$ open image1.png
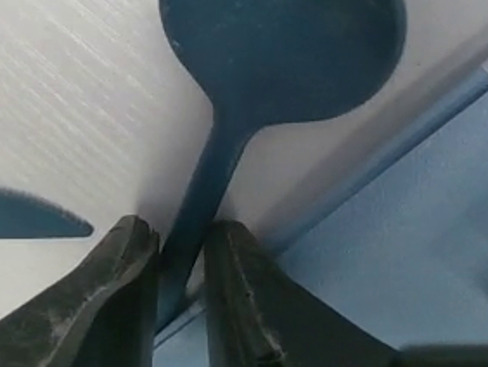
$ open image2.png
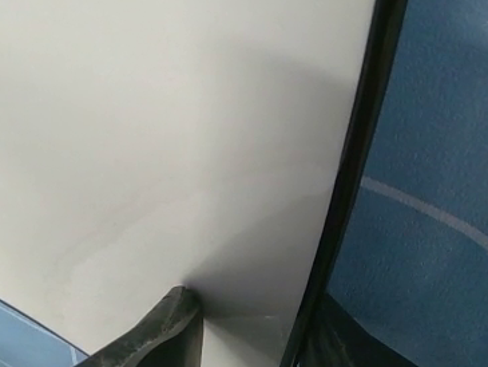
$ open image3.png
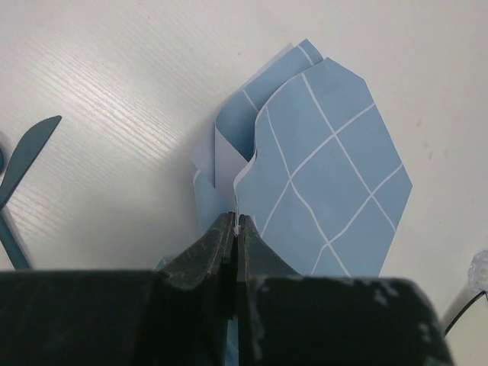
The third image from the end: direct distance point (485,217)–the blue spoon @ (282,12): 2.2 inches
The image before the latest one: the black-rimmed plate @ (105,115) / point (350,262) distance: 2.7 inches
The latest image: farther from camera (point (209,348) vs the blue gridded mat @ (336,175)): The blue gridded mat @ (336,175)
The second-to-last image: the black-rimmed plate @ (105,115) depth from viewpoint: 5.2 inches
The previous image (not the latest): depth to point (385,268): 4.7 inches
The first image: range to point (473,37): 4.5 inches
